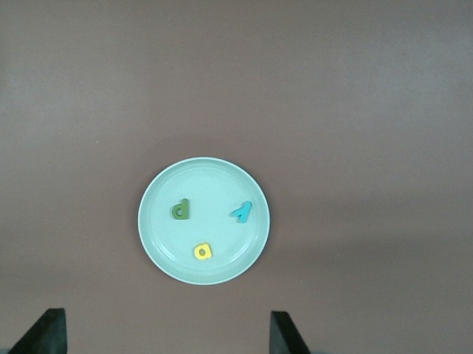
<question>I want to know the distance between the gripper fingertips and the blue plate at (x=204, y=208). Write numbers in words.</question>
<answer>fifteen inches</answer>
